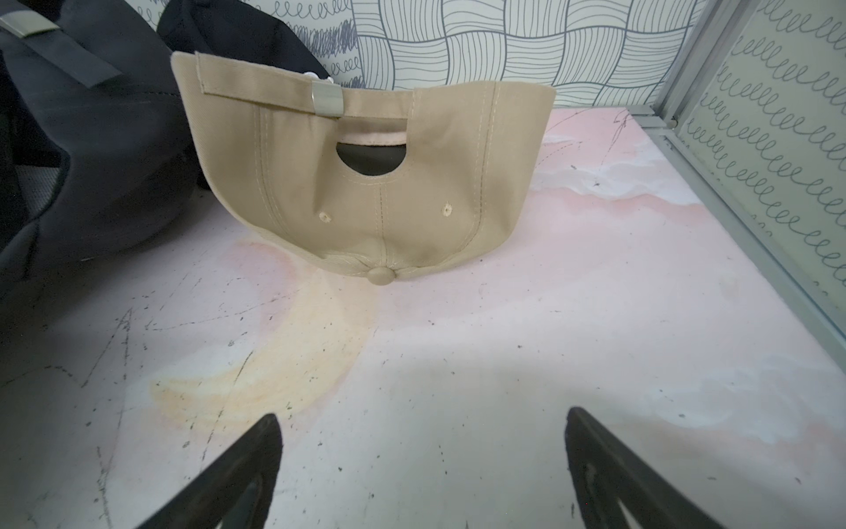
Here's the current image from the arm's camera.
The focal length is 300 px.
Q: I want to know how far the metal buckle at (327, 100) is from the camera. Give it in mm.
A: Approx. 198 mm.
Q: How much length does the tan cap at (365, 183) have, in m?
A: Approx. 0.181 m.
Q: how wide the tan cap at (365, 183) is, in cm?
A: Approx. 12.8 cm.
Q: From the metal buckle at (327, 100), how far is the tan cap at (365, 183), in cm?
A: Approx. 6.2 cm.
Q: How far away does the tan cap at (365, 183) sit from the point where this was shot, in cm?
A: Approx. 23.9 cm.
